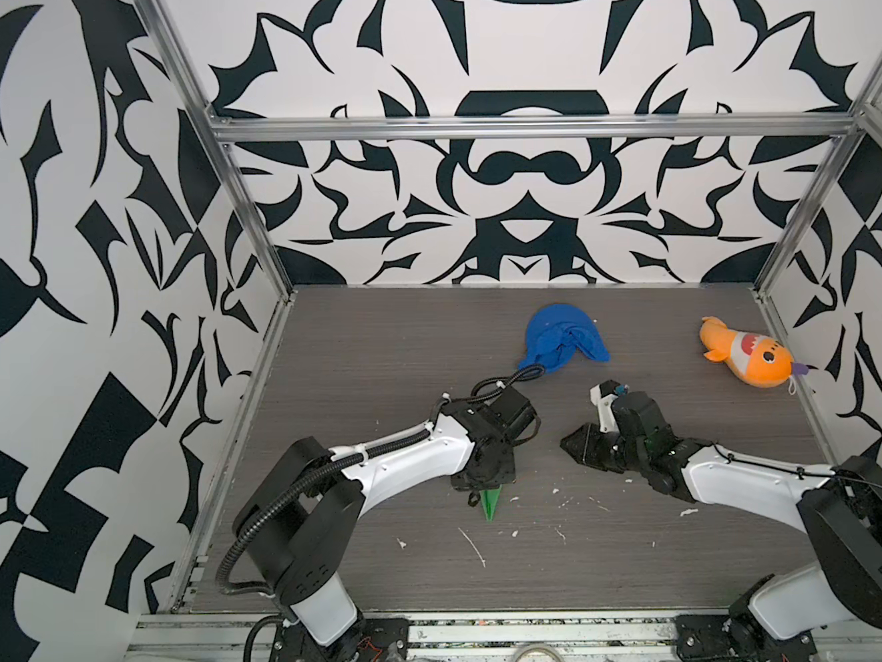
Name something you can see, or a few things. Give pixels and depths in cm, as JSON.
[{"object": "orange fish plush toy", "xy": [760, 360], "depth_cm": 99.8}]
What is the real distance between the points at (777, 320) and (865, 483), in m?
0.859
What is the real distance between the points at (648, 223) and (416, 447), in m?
0.837
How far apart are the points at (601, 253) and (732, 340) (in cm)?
36.3
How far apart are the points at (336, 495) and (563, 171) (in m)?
0.827
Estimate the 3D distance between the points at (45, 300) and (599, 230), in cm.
98.3
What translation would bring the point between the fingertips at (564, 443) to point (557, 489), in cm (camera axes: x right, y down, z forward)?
-1.2, 8.4, 0.8
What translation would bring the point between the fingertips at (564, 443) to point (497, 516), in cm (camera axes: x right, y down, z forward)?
-12.0, 11.5, -4.4
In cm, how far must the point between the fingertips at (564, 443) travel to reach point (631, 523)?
17.5
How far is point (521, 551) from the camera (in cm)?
85.5
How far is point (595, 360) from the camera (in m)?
1.084
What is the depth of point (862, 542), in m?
0.454
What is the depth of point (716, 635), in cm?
75.5
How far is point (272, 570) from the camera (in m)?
0.445
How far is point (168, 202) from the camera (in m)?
0.880
